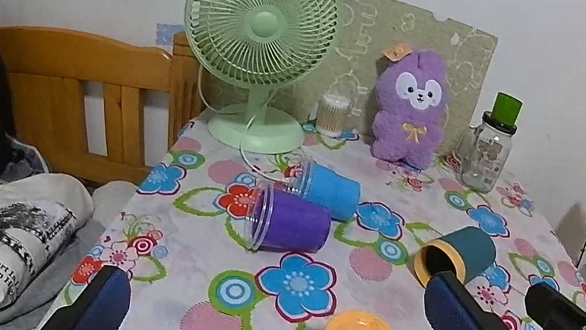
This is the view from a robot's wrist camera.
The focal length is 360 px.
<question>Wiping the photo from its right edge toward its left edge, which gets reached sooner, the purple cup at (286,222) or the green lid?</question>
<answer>the green lid</answer>
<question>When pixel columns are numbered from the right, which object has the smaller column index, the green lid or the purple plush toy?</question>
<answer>the green lid</answer>
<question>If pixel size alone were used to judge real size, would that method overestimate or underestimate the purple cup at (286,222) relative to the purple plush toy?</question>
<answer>overestimate</answer>
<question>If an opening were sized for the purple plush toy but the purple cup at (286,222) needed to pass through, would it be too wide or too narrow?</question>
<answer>too wide</answer>
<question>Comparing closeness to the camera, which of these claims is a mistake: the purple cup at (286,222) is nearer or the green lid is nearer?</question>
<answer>the green lid is nearer</answer>
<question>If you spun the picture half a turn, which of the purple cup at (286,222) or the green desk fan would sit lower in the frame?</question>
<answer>the green desk fan</answer>
